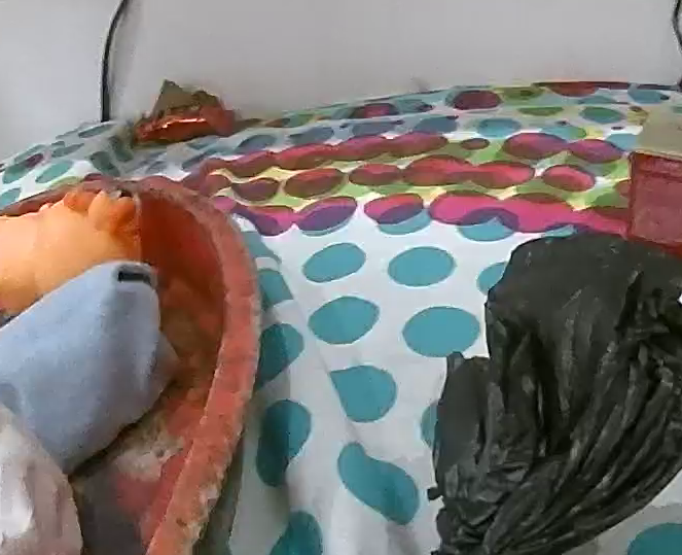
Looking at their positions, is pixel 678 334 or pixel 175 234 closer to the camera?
pixel 678 334

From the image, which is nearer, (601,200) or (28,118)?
(601,200)

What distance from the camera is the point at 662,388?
3.65 inches

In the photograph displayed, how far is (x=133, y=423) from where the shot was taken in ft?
0.64

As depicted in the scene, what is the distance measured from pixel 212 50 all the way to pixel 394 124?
0.14 metres

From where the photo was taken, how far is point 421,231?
253 mm

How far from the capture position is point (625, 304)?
0.10m

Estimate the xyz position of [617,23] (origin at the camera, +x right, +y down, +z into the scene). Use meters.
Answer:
(0.155, -0.165, 0.341)

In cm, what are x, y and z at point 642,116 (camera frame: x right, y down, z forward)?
(16.1, -9.8, 32.0)

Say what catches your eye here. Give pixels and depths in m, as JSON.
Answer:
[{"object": "orange-haired doll", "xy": [62, 249], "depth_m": 0.220}, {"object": "bunched black plastic bag", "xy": [565, 436], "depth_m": 0.095}, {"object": "red tray", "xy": [224, 375], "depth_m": 0.145}]

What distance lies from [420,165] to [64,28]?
0.955 feet

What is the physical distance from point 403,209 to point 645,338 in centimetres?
17.8

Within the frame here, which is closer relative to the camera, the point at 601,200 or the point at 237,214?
the point at 601,200

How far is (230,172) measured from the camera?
338 mm

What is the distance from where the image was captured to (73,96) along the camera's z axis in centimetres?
43.1

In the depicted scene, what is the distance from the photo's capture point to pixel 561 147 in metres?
0.30

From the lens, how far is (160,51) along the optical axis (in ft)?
1.33

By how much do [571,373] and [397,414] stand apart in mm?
83
